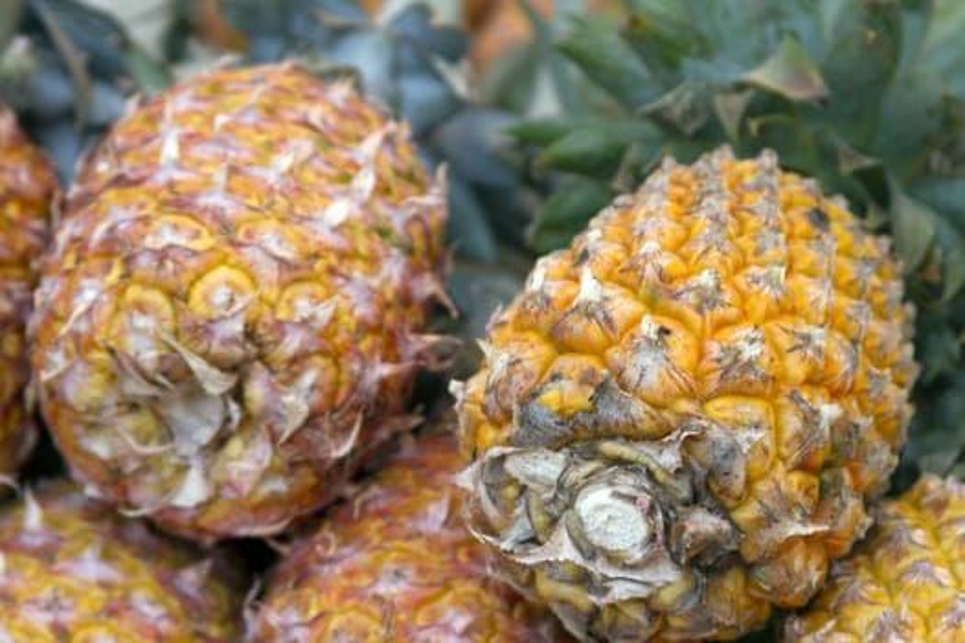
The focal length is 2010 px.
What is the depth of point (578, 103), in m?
0.74
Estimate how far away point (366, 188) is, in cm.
60.2
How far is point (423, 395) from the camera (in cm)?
67.0
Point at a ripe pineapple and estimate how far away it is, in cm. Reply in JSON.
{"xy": [238, 300], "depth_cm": 55.9}
